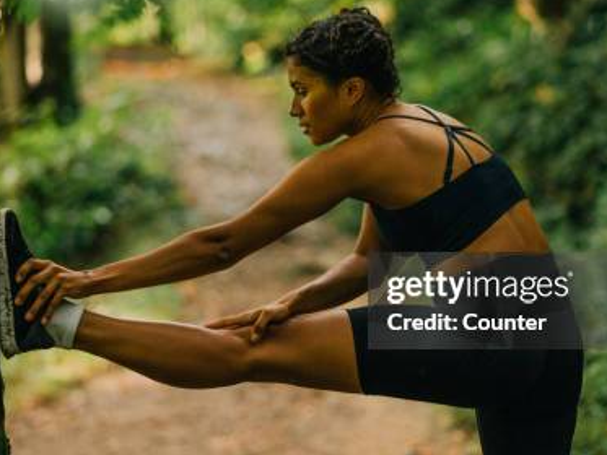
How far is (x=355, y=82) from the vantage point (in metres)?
3.15

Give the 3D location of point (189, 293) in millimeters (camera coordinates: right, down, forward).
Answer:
(-1095, 633, 10107)

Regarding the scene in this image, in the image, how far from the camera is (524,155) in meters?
9.41

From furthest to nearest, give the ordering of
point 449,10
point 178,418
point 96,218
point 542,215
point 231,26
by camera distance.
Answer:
point 231,26 → point 449,10 → point 96,218 → point 542,215 → point 178,418

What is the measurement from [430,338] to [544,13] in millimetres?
8426

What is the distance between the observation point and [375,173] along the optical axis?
3018 mm

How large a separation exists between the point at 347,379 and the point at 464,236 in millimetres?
536

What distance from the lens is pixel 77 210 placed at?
1032cm

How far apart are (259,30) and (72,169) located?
12.0 m

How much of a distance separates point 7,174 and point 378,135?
23.9ft

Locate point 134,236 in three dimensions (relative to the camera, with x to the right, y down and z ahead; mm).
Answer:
(-1733, 92, 10729)

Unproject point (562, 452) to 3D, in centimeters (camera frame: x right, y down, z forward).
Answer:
(81, 71, 335)

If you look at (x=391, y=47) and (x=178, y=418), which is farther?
(x=178, y=418)

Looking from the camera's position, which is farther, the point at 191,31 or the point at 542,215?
the point at 191,31

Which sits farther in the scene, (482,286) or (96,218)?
(96,218)

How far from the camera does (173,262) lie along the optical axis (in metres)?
3.05

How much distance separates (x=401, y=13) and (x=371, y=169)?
1185cm

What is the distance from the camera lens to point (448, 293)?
121 inches

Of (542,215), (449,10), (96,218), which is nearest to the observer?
(542,215)

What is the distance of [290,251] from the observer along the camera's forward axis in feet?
36.8

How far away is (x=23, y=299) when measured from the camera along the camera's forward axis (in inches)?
115

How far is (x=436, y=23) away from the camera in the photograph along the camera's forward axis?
545 inches

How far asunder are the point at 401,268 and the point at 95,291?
1050 millimetres
